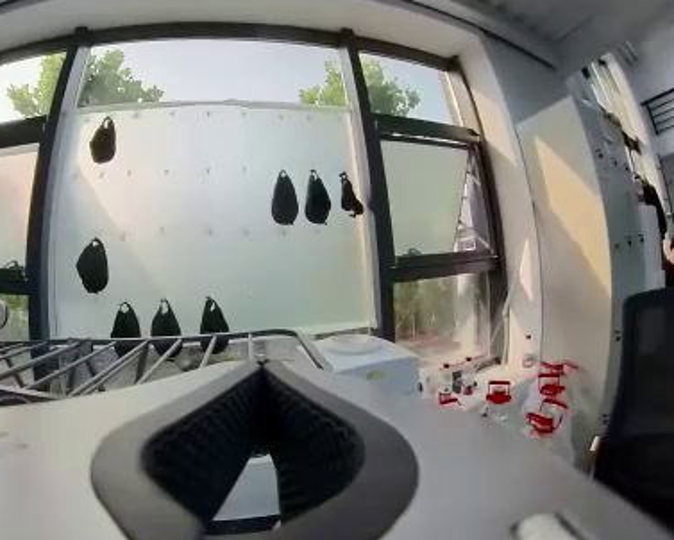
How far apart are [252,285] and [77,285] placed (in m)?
0.86

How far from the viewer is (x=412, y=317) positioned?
1.65 metres

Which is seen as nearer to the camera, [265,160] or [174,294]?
[174,294]

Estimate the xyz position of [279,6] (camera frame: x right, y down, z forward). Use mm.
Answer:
(-230, -1446, 1058)

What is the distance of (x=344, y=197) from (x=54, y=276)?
4.957 ft

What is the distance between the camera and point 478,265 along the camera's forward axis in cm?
166.7

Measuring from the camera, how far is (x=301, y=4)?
1.07m

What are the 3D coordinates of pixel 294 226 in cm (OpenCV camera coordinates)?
(-20.5, -21.2, 129.1)

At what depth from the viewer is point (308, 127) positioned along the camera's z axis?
1.32 metres

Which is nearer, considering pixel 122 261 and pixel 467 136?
pixel 122 261

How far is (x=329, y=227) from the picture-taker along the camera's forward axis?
1362 millimetres

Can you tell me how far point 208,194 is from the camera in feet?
3.71

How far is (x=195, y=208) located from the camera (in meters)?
1.11

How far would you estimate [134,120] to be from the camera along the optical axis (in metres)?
0.97

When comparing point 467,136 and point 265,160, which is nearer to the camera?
point 265,160

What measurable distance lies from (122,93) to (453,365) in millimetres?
2187

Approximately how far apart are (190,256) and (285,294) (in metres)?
0.48

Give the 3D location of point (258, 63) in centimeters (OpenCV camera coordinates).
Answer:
(-39.3, -116.8, 121.6)

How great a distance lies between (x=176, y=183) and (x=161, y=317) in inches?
25.17

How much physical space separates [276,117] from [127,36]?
1045 millimetres

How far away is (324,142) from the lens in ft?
4.44
